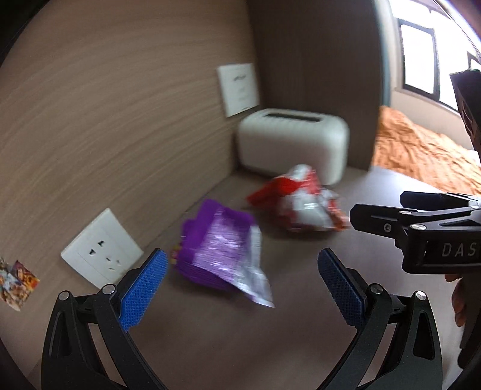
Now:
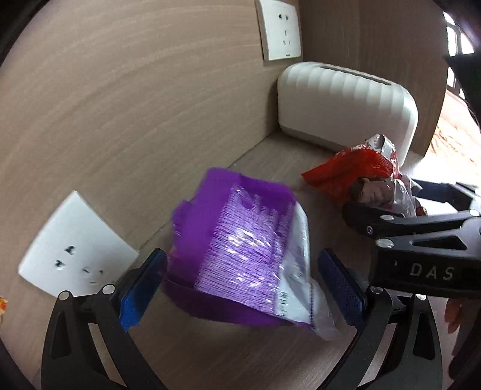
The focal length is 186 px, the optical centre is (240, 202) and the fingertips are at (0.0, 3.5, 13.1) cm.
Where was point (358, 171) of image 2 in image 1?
[279, 191]
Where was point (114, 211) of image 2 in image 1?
[130, 222]
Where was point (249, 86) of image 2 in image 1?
[215, 138]
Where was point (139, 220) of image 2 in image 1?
[144, 229]
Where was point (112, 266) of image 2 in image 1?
[125, 259]
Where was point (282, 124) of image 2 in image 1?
[243, 162]
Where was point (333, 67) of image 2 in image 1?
[280, 111]
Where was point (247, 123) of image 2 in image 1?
[215, 164]
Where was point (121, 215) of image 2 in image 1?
[134, 225]
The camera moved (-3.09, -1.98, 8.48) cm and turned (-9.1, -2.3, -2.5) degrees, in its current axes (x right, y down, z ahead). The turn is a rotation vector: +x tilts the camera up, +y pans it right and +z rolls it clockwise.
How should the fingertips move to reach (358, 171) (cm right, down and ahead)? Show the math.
Same point in image 1: (279, 191)
Lens distortion: too large to triangulate
Depth by eye ≈ 11.2 cm
Right of the camera ≈ 8.4 cm
Down from the camera ≈ -2.2 cm
From the fingertips = (right, down, depth) − fingertips = (8.4, -2.2, 11.2) − (0.0, 3.5, 13.1) = (8.4, -5.7, -1.9) cm
Between the fingers? no
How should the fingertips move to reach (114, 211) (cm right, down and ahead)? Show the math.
Same point in image 1: (130, 222)
Lens distortion: too large to triangulate
Depth by eye ≈ 11.5 cm
Right of the camera ≈ -9.4 cm
Down from the camera ≈ 0.7 cm
From the fingertips = (right, down, depth) − fingertips = (-9.4, 0.7, 11.5) − (0.0, 3.5, 13.1) = (-9.4, -2.8, -1.6) cm
Between the fingers? no
